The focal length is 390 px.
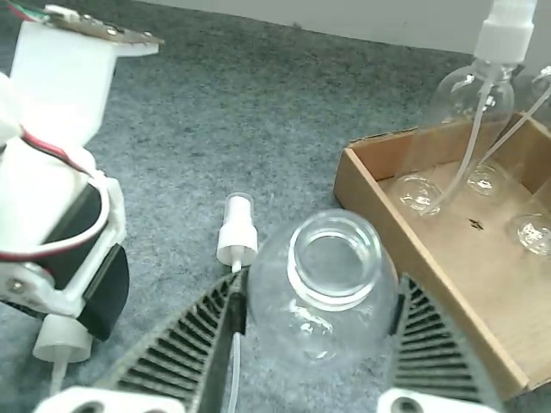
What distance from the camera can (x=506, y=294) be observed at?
231 mm

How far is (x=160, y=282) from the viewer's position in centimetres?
21.1

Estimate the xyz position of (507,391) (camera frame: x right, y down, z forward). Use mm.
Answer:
(93, 77, 162)

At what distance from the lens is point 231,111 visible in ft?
1.024

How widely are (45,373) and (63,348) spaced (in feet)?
0.057

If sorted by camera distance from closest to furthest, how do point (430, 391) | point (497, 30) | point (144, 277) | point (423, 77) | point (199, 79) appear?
1. point (430, 391)
2. point (497, 30)
3. point (144, 277)
4. point (199, 79)
5. point (423, 77)

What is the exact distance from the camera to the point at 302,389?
0.185 meters

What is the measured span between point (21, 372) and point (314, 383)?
0.135 m

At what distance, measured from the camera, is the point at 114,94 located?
0.308m

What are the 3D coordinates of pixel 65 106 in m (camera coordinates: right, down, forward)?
(-0.073, -0.033, 0.128)

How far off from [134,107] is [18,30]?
15.8cm

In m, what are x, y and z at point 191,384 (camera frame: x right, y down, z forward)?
(-0.020, 0.037, 0.081)

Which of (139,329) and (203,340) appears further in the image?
(139,329)

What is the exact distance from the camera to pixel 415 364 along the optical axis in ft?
0.287

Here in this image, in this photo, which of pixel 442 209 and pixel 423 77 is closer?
pixel 442 209

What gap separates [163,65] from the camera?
0.341 metres

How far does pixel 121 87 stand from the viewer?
1.033ft

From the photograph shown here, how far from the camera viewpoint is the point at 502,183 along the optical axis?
29.3cm

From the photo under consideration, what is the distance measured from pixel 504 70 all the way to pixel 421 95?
0.174m

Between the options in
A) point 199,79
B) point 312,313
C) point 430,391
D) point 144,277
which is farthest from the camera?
point 199,79

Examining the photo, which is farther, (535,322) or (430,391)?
(535,322)

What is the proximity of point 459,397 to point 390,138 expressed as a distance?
0.646ft

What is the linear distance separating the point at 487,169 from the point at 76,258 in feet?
0.945
